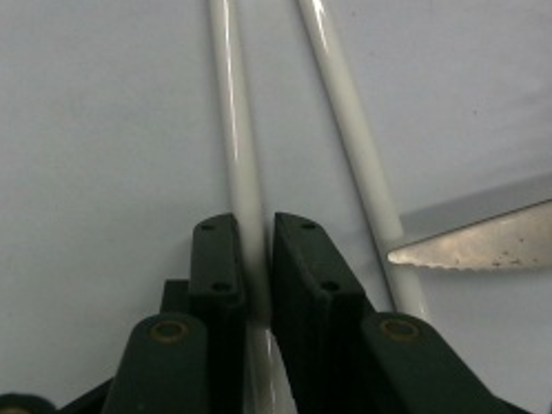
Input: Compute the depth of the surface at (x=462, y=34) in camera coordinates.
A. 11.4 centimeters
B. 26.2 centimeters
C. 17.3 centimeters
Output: A
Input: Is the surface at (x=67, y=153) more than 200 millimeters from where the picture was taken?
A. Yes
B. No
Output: B
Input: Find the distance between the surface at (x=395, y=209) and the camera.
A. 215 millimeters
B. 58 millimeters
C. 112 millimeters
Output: C
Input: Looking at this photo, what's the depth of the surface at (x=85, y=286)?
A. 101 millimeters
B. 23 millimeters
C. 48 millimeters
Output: A
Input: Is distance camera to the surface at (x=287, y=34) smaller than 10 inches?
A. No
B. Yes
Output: B
